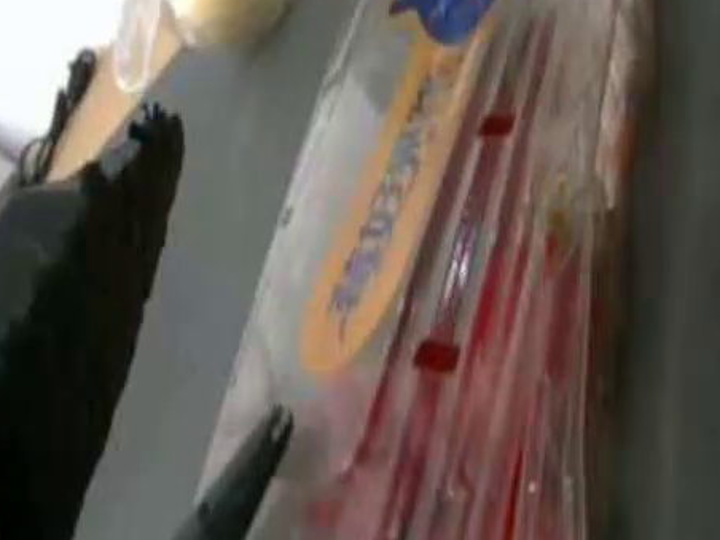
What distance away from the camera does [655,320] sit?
5.99 inches

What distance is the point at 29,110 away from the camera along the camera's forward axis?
1030mm

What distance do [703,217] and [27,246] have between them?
0.401 feet

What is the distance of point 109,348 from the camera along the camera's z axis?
106 mm

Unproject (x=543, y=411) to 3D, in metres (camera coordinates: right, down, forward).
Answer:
(0.033, 0.019, 0.140)

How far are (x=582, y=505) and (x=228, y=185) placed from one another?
0.266 meters

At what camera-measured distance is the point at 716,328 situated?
141 mm

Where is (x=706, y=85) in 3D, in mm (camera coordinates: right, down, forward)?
(75, -30, 162)

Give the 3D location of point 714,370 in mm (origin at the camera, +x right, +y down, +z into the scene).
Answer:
(64, 13, 139)

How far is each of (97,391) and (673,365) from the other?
10.2 cm

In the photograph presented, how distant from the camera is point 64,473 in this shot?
0.094 meters

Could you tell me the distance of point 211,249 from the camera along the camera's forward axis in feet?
1.184

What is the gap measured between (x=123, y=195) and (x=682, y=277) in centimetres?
10.5

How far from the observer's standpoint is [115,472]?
348 millimetres

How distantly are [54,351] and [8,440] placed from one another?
0.011 meters

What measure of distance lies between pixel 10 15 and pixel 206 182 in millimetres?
659

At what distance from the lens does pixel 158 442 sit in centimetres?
32.6

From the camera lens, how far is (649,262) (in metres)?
0.158

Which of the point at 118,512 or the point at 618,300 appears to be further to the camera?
the point at 118,512
